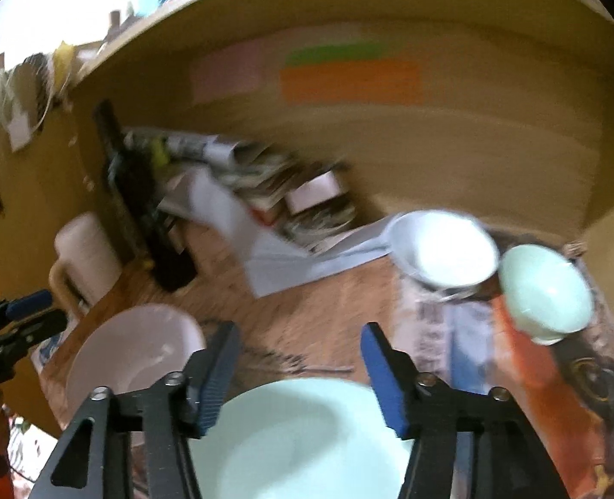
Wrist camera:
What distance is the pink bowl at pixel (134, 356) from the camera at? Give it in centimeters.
23.5 centimeters
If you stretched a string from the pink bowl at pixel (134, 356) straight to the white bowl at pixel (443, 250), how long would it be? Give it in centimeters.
41.7 centimeters
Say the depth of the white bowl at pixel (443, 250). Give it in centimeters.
33.6 centimeters
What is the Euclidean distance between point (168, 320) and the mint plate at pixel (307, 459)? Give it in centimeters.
18.5 centimeters
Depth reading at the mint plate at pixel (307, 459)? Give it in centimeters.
15.7 centimeters
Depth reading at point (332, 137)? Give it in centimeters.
37.8 centimeters
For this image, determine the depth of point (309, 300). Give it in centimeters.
30.9 centimeters
